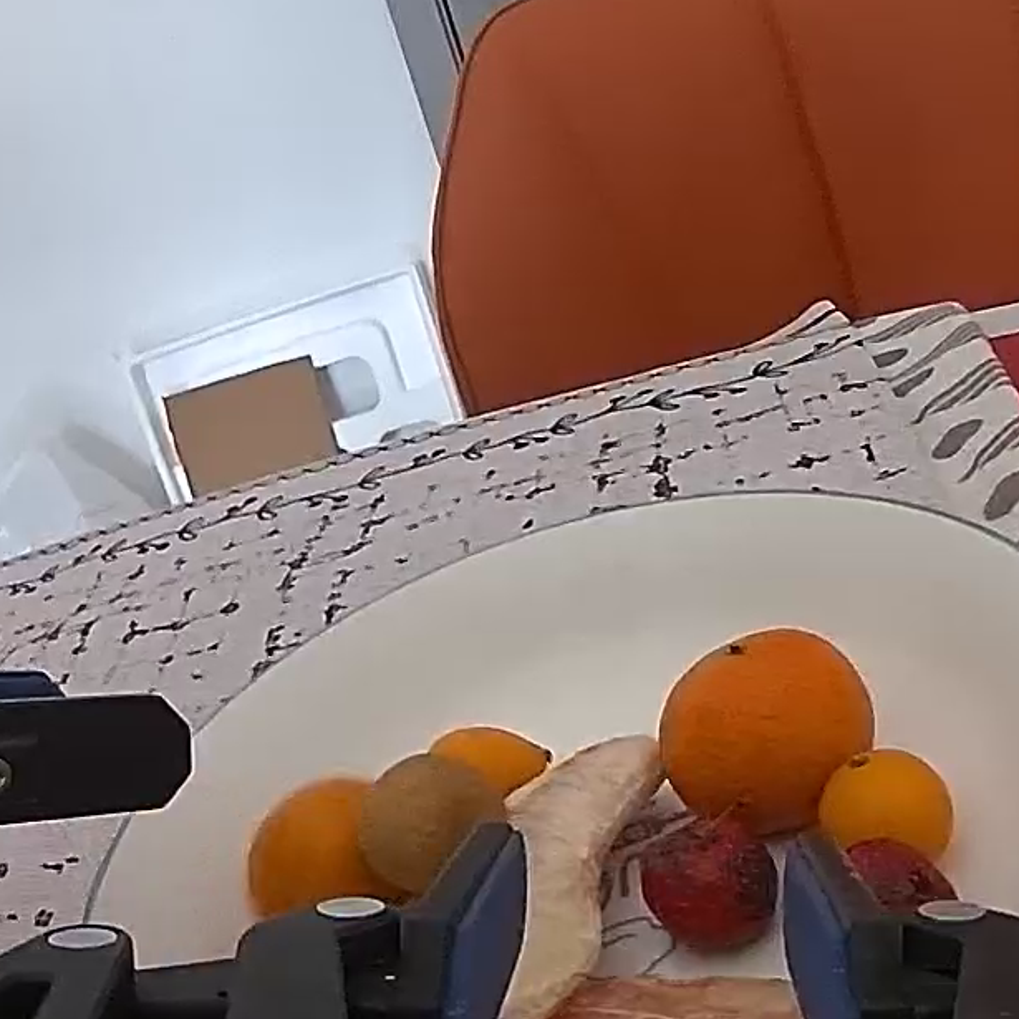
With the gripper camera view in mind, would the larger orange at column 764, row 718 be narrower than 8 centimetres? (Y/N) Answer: Y
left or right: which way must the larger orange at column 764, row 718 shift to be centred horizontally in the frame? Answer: left
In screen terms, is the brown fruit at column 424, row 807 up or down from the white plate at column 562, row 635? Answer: down
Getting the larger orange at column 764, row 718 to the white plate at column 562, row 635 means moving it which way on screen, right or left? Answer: left
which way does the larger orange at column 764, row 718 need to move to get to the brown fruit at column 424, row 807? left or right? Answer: left
